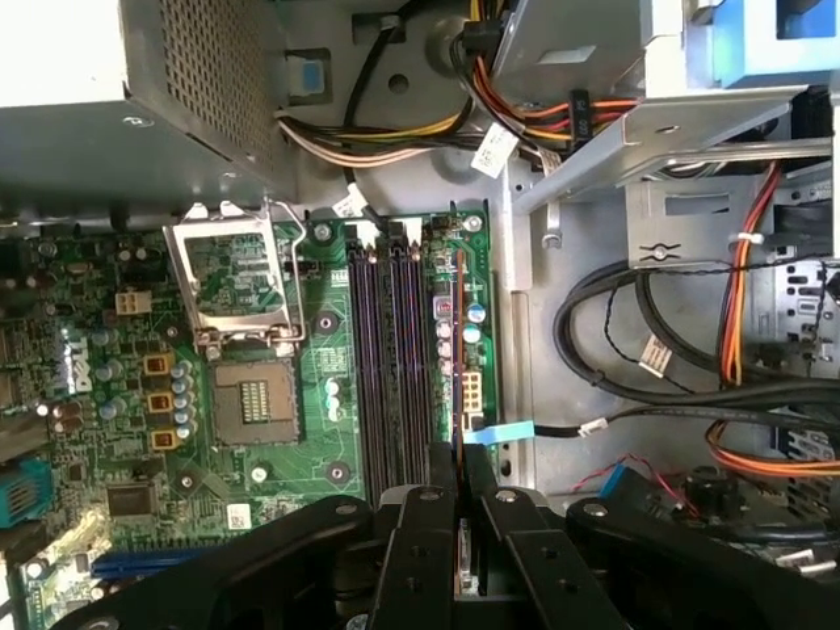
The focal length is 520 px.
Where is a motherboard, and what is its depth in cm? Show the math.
Position in the image: (185, 442)
Opposite edges: (46, 432), (494, 404)
Apparent size = √((494 - 46)² + (432 - 404)²) = 449 px
Physical size ≈ 22.1 cm
Distance from the camera = focal length · physical size / apparent size = 520 · 22.1 / 449 = 25.6 cm
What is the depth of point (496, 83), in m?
0.208
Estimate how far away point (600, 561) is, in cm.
10.4
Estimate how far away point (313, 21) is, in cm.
24.9
